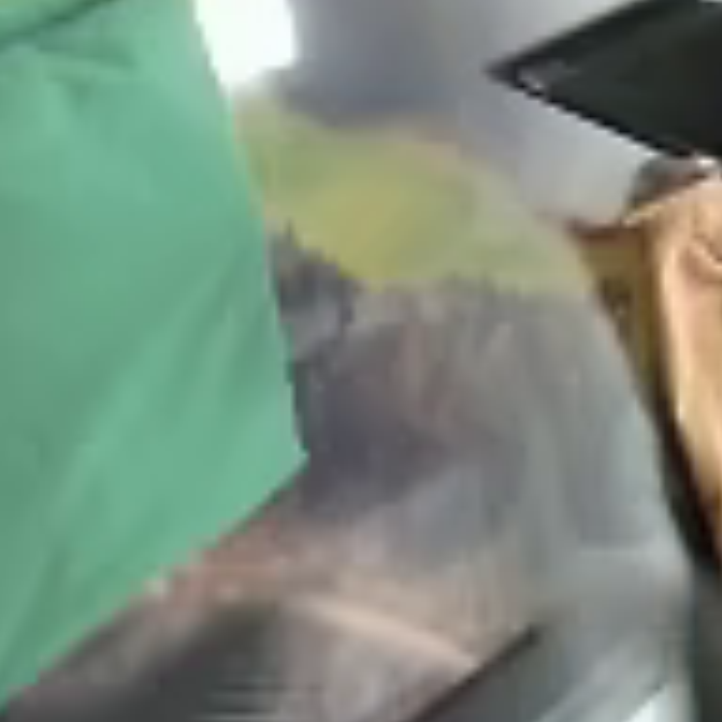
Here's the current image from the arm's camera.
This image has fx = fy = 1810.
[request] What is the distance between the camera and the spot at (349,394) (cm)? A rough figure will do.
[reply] approx. 70 centimeters
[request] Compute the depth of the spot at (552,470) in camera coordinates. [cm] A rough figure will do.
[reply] approx. 85 centimeters
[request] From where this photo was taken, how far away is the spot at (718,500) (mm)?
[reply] approx. 993 millimeters
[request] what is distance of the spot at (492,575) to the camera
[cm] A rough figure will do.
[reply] approx. 79 centimeters
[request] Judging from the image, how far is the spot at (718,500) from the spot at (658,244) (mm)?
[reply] approx. 154 millimeters
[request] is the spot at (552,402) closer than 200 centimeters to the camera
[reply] yes
